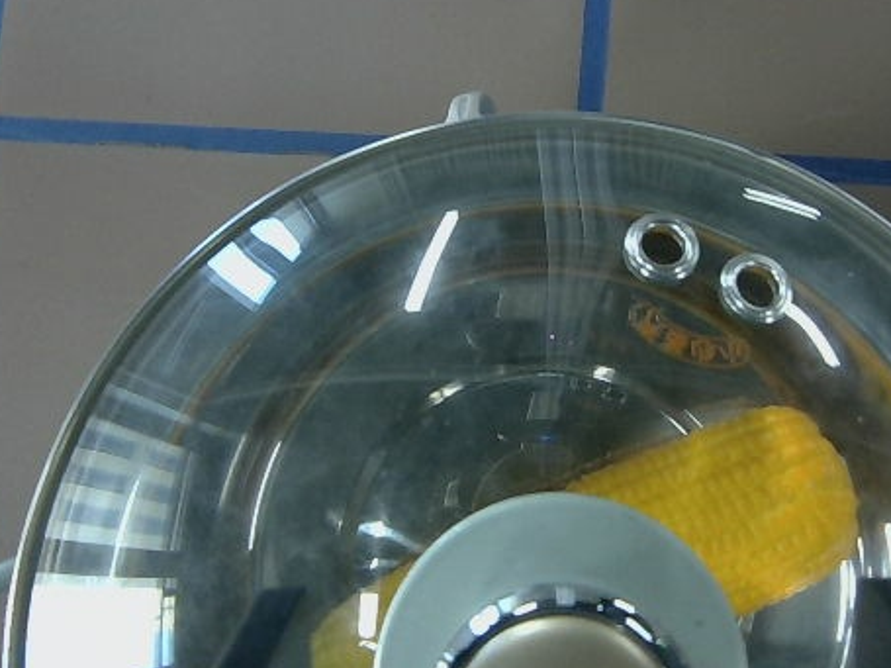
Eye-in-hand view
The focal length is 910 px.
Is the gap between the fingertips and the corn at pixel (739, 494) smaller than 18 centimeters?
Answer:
yes
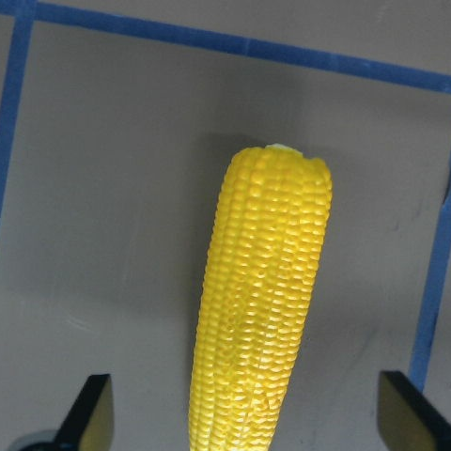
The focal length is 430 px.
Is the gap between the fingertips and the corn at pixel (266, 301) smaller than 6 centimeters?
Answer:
yes
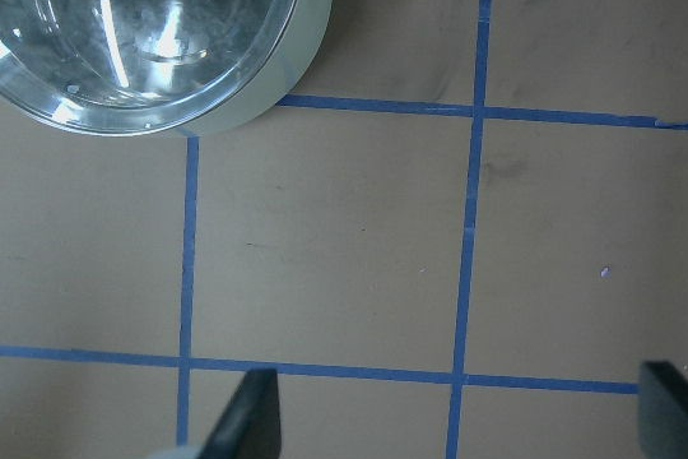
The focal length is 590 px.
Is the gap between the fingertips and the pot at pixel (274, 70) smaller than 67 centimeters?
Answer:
yes
